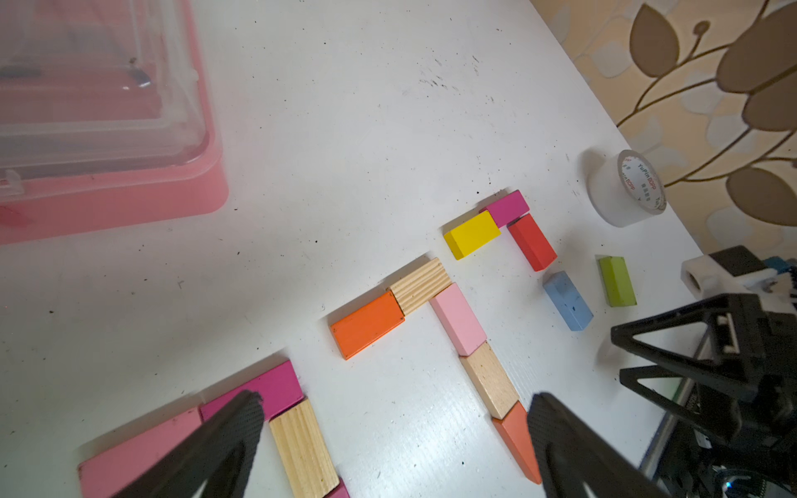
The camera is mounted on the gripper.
Query: Find the true width of the pink block at (x=452, y=308). Answer in centimeters. Digits only.
Result: 3.2
Query: For this photo, is the wood block at (x=311, y=472) or the yellow block at (x=477, y=230) closer to the camera?
Result: wood block
